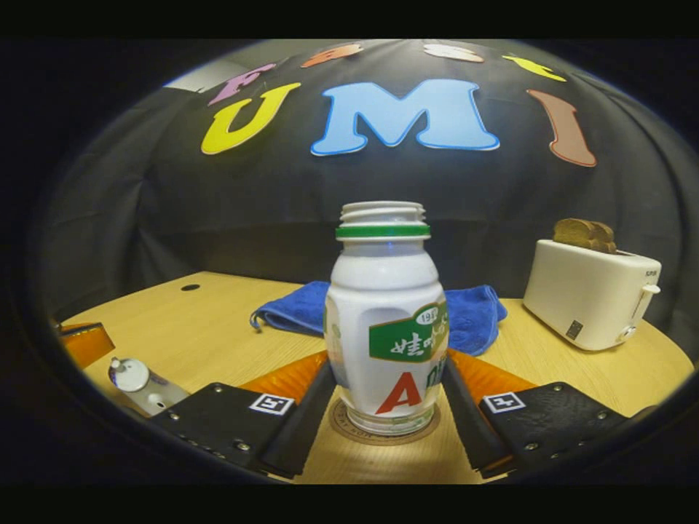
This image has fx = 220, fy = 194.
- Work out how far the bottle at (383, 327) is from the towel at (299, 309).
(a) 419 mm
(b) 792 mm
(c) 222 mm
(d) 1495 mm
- (c)
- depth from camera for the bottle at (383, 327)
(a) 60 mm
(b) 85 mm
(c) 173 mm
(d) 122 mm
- (b)
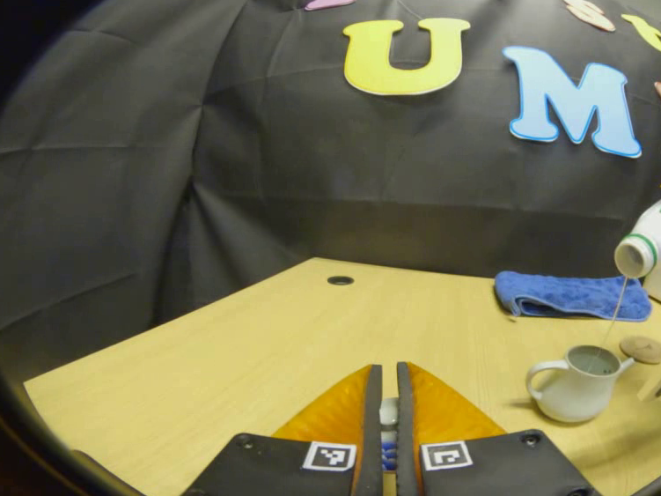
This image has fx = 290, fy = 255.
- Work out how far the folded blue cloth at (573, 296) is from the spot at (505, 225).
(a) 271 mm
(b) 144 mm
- (a)
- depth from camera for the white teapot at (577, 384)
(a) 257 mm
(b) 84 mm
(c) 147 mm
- (c)
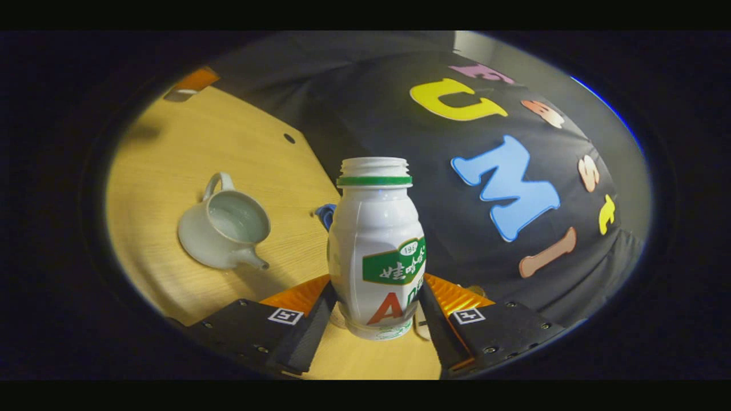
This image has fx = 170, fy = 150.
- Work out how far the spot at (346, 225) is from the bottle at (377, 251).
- 23 mm
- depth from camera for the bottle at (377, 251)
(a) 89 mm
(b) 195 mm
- (a)
